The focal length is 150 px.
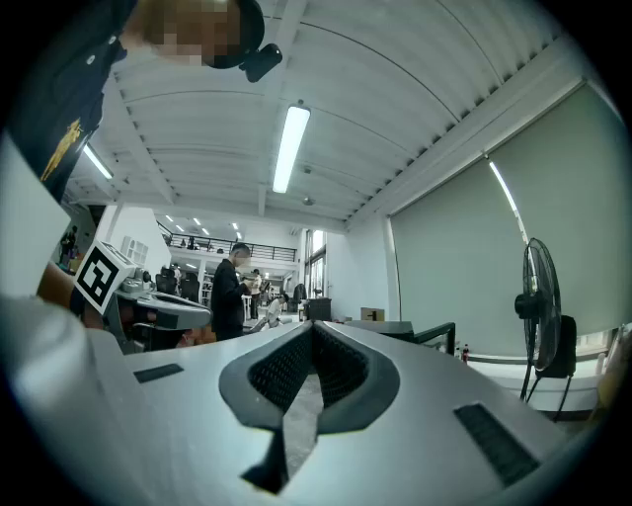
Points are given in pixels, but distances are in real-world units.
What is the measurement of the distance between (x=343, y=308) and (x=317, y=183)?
8.881 ft

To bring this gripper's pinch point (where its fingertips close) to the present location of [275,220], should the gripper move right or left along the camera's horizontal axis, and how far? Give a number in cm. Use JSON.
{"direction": "left", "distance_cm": 82.1}

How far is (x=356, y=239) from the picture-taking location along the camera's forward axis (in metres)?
3.092

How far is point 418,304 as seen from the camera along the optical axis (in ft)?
5.835

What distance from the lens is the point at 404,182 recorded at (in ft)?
6.073

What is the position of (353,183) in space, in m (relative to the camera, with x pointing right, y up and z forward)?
(0.605, 1.080, 2.226)

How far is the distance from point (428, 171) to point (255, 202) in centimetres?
292.1

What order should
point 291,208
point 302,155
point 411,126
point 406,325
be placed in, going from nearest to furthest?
point 406,325, point 411,126, point 302,155, point 291,208

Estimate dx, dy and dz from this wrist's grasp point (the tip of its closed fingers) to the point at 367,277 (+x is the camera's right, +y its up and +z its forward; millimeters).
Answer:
(973, -439, 2513)

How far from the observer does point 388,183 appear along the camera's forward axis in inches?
84.79

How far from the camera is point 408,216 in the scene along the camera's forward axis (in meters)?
2.108

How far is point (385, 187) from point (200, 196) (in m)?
3.455

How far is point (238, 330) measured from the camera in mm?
1263

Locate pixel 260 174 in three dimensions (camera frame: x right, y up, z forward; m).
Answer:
(-0.821, 1.133, 1.995)

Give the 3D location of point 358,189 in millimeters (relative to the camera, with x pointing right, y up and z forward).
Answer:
(738, 1037, 2353)

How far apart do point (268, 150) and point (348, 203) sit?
1.704 m

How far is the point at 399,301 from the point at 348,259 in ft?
4.959

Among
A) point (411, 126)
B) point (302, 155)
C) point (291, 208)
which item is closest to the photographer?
point (411, 126)

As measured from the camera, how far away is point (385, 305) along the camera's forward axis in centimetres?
209.7

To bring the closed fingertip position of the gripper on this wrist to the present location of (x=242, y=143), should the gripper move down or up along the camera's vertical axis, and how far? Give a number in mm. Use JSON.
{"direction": "up", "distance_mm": 1381}

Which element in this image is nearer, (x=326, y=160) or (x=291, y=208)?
(x=326, y=160)

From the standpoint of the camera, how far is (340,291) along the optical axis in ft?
11.571

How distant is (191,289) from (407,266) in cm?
396.1

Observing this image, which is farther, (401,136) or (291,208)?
(291,208)

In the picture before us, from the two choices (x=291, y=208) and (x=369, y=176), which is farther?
(x=291, y=208)

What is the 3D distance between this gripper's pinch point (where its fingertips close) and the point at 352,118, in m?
1.872

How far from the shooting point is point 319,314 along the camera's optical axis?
122.88 inches
